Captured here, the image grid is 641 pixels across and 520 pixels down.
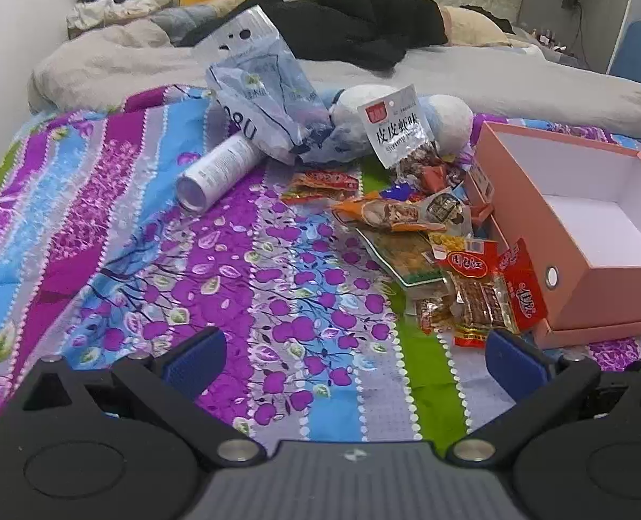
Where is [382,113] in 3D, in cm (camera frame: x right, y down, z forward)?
(8.7, -21.1, 54.7)

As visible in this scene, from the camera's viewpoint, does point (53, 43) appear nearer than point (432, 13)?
No

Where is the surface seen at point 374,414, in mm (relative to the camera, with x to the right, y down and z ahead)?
(43, 129, 315)

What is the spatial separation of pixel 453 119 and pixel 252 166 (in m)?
0.317

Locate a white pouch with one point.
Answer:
(398, 130)

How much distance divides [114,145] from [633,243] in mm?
880

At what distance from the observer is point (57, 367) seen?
0.083 m

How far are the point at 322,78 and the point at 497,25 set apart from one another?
2.878 feet

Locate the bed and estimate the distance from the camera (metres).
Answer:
(91, 245), 0.431 metres

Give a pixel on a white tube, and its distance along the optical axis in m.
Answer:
(216,168), 0.496 m

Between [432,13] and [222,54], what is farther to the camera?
[432,13]

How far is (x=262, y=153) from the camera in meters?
0.576

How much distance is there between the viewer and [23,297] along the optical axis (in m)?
0.362

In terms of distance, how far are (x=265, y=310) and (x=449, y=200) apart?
0.247m

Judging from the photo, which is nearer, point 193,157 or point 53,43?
point 193,157

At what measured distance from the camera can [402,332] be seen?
1.241ft

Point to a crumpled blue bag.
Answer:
(265, 109)

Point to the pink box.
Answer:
(599, 234)

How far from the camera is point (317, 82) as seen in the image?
741mm

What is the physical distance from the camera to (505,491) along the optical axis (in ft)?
0.159

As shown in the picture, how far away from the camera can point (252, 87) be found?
1.860 feet

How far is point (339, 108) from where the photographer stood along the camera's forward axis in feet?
1.964
